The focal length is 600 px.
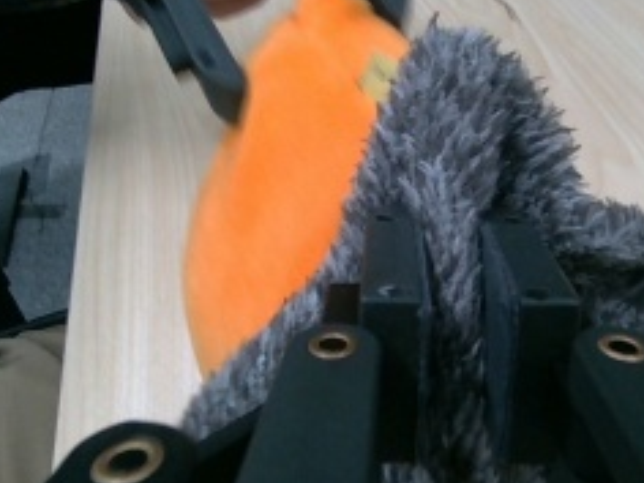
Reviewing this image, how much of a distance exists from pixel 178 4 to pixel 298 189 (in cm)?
6.6

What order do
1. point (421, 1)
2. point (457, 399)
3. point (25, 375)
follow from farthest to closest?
point (421, 1) → point (25, 375) → point (457, 399)

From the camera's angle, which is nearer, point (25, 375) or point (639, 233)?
point (639, 233)

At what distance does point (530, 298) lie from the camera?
6.7 cm

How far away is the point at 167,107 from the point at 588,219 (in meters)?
0.307

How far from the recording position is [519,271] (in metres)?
0.073

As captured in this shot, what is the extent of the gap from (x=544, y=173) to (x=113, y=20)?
427 millimetres

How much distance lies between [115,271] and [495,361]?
0.232 meters

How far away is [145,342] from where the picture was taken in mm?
251

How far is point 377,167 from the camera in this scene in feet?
0.306

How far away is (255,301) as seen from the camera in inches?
4.67

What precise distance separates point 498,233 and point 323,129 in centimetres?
5.2

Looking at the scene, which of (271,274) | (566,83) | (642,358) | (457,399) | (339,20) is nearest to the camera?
(642,358)

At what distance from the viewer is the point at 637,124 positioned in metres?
0.270

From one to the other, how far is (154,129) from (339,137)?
0.249 meters

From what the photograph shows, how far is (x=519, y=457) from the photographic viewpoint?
7.4 centimetres

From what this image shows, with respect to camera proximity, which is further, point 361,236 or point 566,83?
point 566,83

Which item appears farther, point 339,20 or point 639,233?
point 339,20

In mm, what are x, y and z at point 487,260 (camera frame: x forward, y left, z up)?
(83, -24, -3)

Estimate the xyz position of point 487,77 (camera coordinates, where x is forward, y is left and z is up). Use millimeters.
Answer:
(85, -25, 24)

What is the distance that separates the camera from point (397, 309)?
0.230ft

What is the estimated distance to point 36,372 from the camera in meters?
0.345

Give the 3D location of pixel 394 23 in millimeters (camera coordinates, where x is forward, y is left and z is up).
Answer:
(147, -19, 56)
